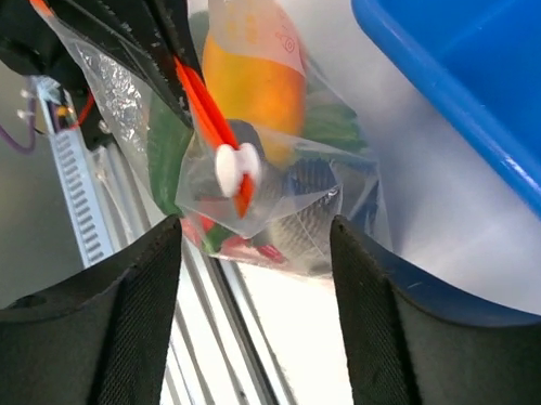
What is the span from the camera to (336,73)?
394mm

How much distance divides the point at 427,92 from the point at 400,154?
120 millimetres

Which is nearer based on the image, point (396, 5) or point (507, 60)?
point (396, 5)

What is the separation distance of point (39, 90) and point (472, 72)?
0.488 metres

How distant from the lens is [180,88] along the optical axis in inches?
6.85

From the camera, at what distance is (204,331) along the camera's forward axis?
38.3 cm

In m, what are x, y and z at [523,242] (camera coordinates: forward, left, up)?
(0.311, -0.183, -0.029)

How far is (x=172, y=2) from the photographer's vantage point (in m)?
0.156

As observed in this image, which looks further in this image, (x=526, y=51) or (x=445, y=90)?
(x=526, y=51)

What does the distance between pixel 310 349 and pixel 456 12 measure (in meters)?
0.292

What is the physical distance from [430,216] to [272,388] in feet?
0.625

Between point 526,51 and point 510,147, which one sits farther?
point 526,51

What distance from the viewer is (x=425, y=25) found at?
31.8cm

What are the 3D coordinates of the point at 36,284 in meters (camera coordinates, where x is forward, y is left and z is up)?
(0.462, 0.261, -0.091)

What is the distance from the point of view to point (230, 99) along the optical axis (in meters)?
0.195

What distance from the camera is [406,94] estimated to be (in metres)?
0.366

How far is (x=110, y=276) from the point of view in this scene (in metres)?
0.095
